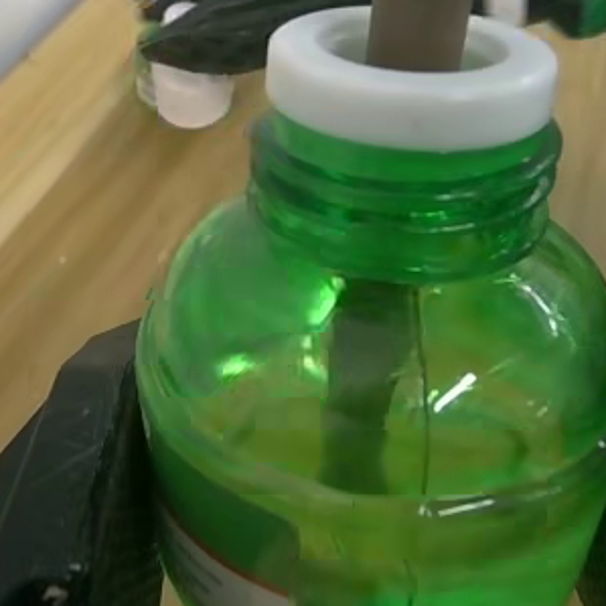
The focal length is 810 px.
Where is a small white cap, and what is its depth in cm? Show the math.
Pixel: (493, 104)
Edge pixels: (269, 69), (553, 94)
Size in the image = √((553 - 269)² + (94 - 69)²) = 285 px
Physical size ≈ 2.2 cm
Depth = focal length × physical size / size in the image = 810 × 2.2 / 285 = 6.3 cm
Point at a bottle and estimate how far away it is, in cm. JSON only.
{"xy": [353, 560], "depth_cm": 6.4}
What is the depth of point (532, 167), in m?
0.062
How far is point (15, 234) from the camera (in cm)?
29.1
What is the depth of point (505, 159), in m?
0.060
